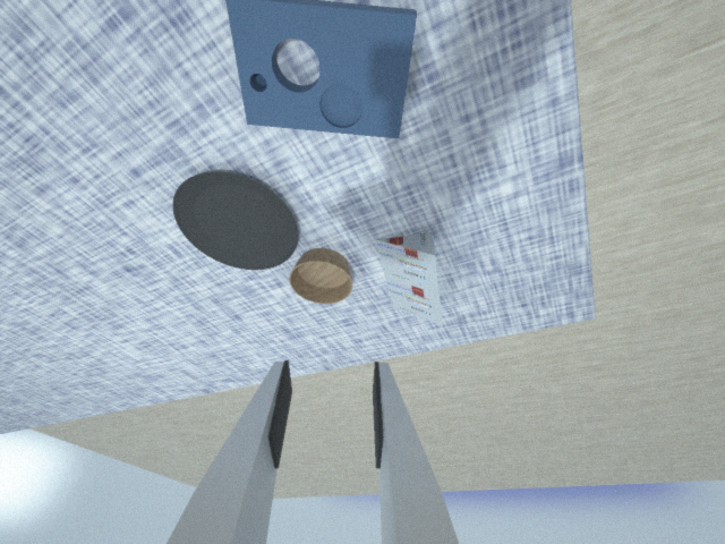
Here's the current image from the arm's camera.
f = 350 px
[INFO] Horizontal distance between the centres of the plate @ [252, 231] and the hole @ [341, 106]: 7.5 in
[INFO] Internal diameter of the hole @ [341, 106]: 1.4 in
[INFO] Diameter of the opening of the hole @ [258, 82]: 0.6 in
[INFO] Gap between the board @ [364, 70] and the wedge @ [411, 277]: 4.9 in
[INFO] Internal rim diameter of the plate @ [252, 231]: 5.5 in
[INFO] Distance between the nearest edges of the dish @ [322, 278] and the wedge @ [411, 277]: 1.6 in
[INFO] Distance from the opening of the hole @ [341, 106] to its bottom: 0.2 in
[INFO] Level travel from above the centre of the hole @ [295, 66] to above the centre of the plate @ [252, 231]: 7.7 in
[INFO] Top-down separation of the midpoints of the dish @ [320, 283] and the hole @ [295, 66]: 9.5 in
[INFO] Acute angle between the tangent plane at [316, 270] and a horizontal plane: 0 deg
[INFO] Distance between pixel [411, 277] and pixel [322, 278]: 4.7 in
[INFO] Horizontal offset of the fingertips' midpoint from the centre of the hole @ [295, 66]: 2.6 in
